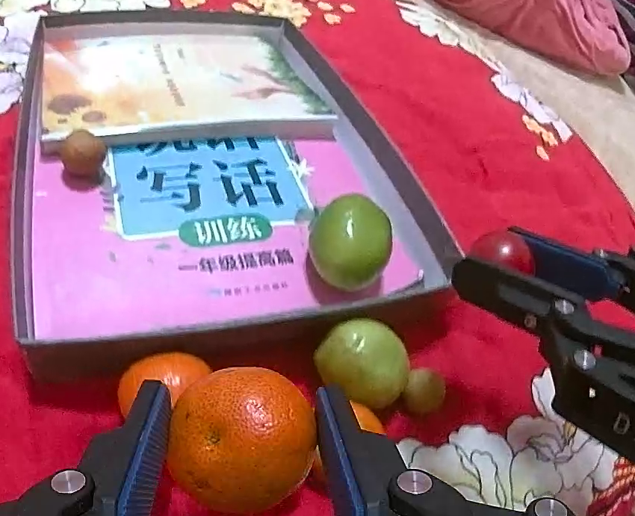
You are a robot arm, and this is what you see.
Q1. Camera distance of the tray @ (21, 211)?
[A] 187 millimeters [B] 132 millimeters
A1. [A]

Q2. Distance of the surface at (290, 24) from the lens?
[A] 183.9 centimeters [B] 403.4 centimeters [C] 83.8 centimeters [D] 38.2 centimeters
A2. [D]

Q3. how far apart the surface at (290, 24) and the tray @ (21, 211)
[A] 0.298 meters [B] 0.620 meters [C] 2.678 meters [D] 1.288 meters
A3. [A]

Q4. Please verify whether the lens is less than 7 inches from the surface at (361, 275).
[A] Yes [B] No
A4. [B]

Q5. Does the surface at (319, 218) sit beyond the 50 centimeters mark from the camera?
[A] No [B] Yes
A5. [A]

